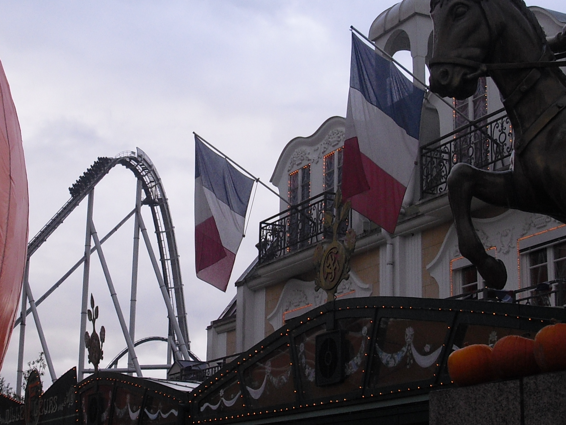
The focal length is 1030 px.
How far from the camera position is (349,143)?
18.0m

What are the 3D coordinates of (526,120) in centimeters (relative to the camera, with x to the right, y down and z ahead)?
(173, -66, 731)

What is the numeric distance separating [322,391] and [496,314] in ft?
11.4

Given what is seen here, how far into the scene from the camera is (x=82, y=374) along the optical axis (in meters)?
22.4

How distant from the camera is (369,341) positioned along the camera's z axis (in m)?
12.1

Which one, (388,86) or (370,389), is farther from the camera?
(388,86)

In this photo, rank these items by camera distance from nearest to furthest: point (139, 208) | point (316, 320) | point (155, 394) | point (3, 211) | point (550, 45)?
point (550, 45) < point (316, 320) < point (155, 394) < point (3, 211) < point (139, 208)

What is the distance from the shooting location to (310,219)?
23.0 metres

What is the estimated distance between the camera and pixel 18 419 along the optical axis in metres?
22.4

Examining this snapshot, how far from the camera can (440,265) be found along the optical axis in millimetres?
19573

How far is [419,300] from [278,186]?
14434 millimetres

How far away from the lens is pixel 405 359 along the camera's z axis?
11544mm

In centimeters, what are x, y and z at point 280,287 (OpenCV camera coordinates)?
(-6, 182, 2493)

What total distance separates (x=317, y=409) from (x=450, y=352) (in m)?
2.73

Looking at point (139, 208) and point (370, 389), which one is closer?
point (370, 389)

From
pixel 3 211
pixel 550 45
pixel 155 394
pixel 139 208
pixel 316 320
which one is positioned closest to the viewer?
pixel 550 45

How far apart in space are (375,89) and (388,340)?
7258 mm

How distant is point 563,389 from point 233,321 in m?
23.5

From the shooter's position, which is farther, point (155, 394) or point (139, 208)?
point (139, 208)

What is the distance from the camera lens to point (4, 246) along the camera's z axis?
29.9 metres

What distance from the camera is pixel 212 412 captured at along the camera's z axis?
15528 mm

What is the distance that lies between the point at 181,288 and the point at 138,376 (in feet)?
71.6

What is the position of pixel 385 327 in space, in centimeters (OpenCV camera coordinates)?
(119, 133, 1194)
